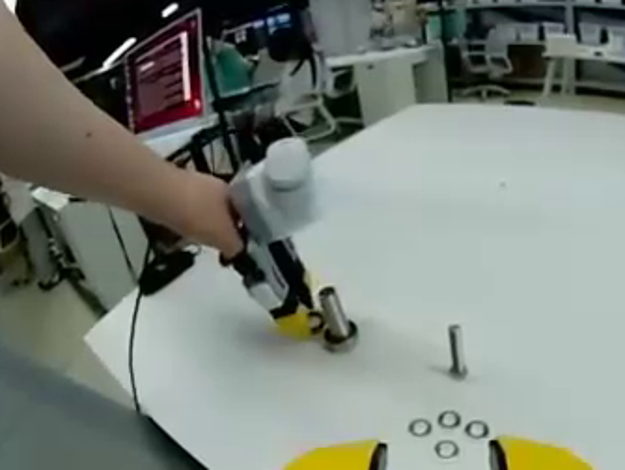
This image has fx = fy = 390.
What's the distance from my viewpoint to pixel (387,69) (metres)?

3.415

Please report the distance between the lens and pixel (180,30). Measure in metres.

0.760

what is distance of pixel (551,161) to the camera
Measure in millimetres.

649

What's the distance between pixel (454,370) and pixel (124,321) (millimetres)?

510

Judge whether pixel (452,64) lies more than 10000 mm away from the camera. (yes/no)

No.

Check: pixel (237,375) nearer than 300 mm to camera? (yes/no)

No.

